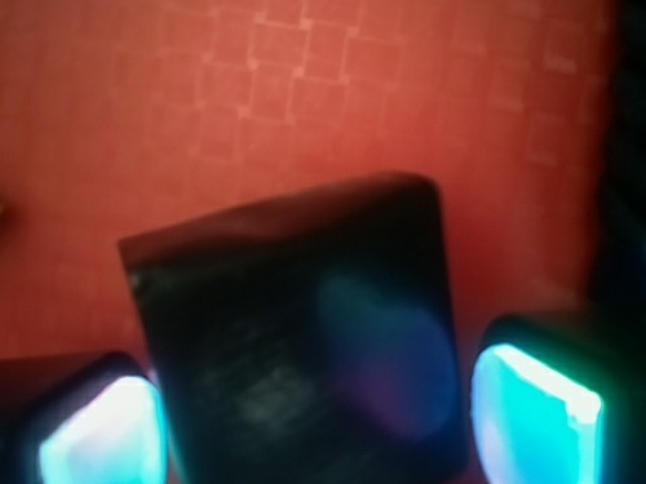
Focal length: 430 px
Q: Give me the range from the camera to the surface at [1, 325].
A: Approximately 0.081 meters
Q: How far are the surface at [341, 79] and the surface at [487, 23] from each other?
A: Approximately 0.027 meters
Q: what is distance of the surface at [487, 23] to the camera
A: Approximately 0.070 meters
Q: Quick one: depth of the surface at [341, 79]?
A: Approximately 0.073 meters
Q: Find the depth of the surface at [129, 41].
A: Approximately 0.074 meters
Q: Would you say the surface at [523, 115] sits under 0.03 meters away from the camera? Yes or no?
A: No
